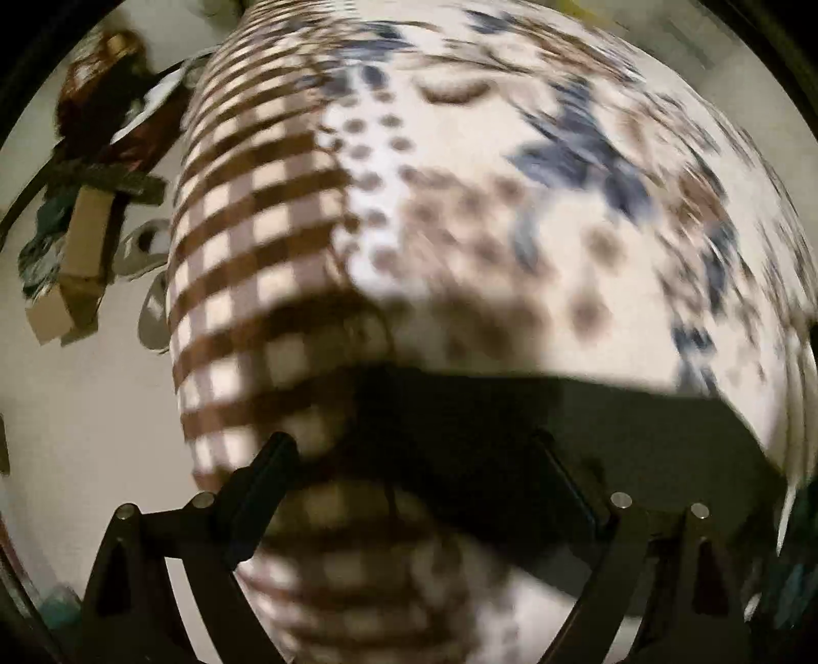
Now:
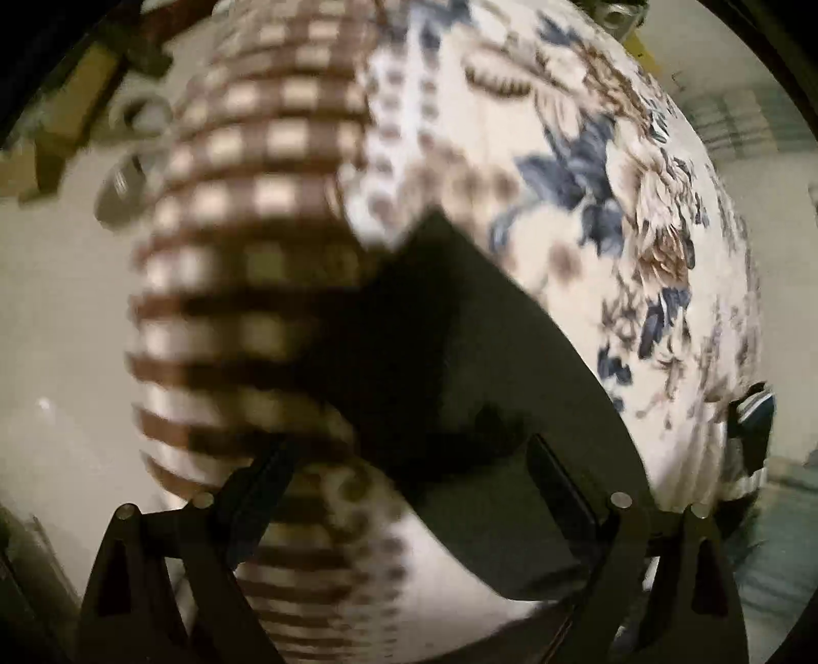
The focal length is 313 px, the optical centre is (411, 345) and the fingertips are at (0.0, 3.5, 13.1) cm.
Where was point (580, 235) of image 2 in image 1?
[606, 210]
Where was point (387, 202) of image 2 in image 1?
[391, 252]
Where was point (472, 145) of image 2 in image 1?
[458, 162]
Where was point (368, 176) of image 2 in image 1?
[363, 233]
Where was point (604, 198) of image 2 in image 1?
[612, 163]
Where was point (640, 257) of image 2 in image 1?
[673, 208]
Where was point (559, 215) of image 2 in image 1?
[577, 197]
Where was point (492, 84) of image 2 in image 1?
[453, 93]
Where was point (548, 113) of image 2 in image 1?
[521, 100]
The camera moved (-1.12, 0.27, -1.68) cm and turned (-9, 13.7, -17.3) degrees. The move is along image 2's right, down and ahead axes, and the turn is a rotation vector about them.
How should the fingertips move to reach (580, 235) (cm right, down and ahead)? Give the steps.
In image 1: (606, 210)
Lens distortion: too large to triangulate
Depth ~ 15.9 cm
Right of the camera ~ 10.1 cm
Down from the camera ~ -6.6 cm
From the fingertips = (right, down, depth) - fingertips = (10.1, -6.6, 15.9) - (0.0, 3.5, 13.1) = (10.1, -10.1, 2.8) cm
Between the fingers? no
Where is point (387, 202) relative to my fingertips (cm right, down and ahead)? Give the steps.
In image 1: (391, 252)
Lens distortion: too large to triangulate
Depth ~ 14.1 cm
Right of the camera ~ -1.2 cm
Down from the camera ~ -7.0 cm
From the fingertips = (right, down, depth) - fingertips = (-1.2, -7.0, 14.1) - (0.0, 3.5, 13.1) = (-1.2, -10.5, 1.0) cm
Between the fingers? no
